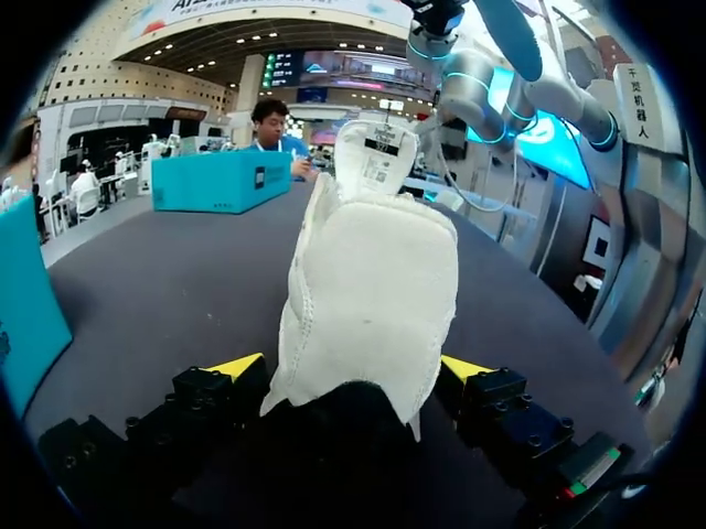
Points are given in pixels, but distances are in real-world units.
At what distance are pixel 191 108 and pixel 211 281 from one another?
8.300 meters

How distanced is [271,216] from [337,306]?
0.448m

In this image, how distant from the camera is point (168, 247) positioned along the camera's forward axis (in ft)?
0.912

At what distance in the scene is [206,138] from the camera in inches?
206.71

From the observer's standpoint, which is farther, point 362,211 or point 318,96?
point 318,96

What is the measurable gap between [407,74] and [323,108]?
2675mm

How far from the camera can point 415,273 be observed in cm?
6.0

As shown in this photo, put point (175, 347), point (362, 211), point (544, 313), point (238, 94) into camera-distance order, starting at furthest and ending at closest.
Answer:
point (238, 94), point (544, 313), point (175, 347), point (362, 211)

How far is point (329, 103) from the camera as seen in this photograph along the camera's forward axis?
5.499m

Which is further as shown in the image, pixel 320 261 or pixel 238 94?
pixel 238 94

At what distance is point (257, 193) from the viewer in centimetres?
52.0

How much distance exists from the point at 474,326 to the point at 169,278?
346 mm

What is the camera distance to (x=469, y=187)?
4.430 meters

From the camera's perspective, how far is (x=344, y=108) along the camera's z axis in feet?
18.206

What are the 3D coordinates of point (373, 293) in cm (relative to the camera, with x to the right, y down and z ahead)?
(0.6, 0.6, 6.2)

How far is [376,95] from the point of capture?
5.225m

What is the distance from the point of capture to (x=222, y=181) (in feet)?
1.375

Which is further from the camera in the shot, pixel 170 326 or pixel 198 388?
pixel 170 326

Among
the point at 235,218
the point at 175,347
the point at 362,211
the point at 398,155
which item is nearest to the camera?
the point at 362,211

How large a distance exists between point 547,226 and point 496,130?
1.443 meters

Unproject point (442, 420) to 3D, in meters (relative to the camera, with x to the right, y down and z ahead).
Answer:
(0.060, 0.098, 0.121)

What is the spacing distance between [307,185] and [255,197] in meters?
0.437

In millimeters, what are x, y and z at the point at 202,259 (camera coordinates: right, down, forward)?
(-195, -14, 263)
